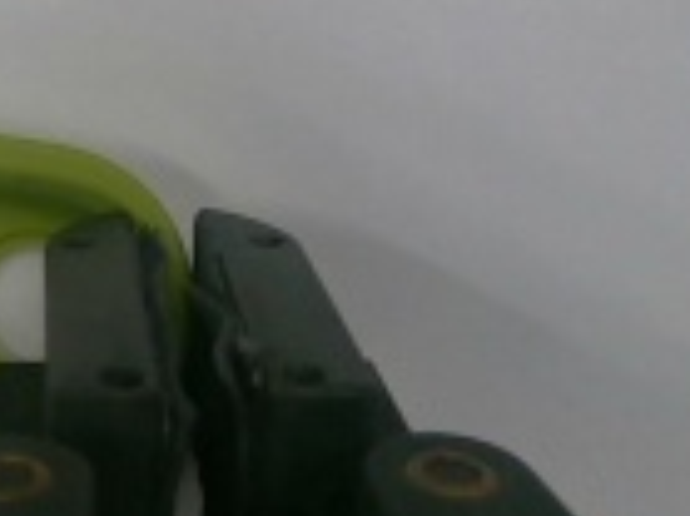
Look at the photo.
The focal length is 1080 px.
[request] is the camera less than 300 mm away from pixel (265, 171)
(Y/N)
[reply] Y
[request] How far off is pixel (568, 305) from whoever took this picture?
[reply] 123 mm
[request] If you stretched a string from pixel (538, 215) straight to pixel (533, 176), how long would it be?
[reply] 4 mm
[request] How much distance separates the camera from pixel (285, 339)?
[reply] 75 mm
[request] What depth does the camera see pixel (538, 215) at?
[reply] 123 mm
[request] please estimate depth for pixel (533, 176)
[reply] 124 mm
